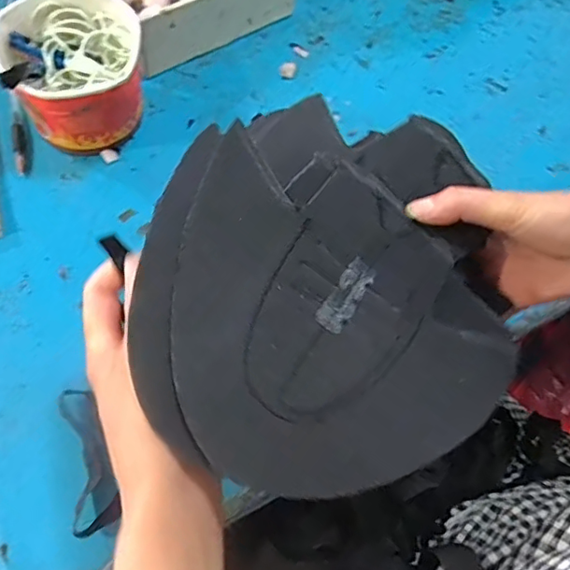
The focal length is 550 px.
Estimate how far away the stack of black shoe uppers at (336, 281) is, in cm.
31.2
